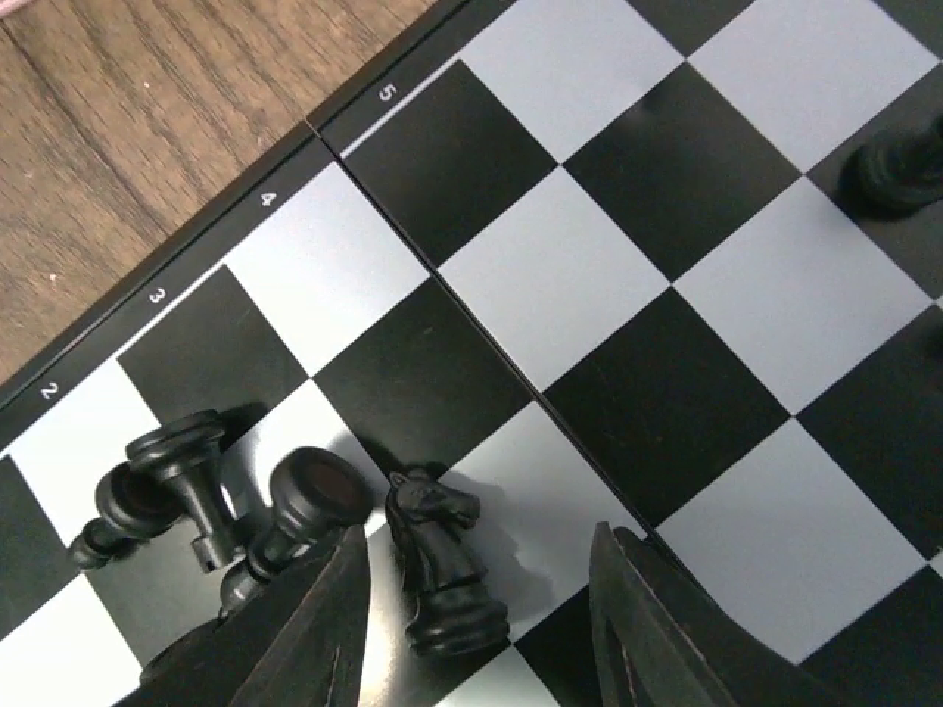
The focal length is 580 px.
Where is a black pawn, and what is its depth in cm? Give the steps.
Location: (902, 162)
Endpoints: (899, 130), (899, 211)
Size in pixels = 211 - 130 = 81 px
Real size ≈ 1.5 cm
Distance = focal length × real size / size in pixels = 580 × 1.5 / 81 = 10.7 cm
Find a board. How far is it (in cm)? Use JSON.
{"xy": [568, 264], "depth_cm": 11.0}
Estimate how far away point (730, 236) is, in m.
0.11
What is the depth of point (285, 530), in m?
0.10
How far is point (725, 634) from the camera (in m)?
0.06
